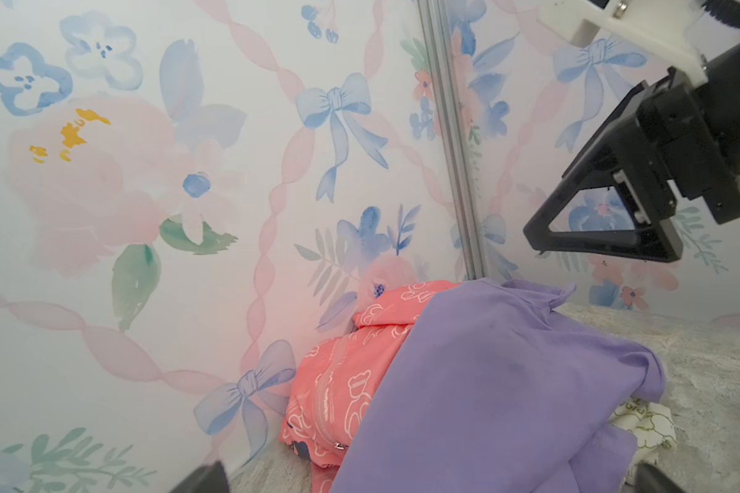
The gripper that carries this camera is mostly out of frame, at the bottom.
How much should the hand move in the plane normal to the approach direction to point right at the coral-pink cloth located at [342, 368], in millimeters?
93 millimeters left; 247 millimeters down
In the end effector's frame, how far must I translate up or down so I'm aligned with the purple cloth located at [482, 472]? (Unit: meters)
0.209 meters down
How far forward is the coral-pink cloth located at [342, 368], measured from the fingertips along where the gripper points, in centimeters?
31.3 centimeters
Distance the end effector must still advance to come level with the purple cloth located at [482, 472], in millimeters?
158 millimeters
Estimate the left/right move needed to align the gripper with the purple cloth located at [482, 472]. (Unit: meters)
0.048 meters right
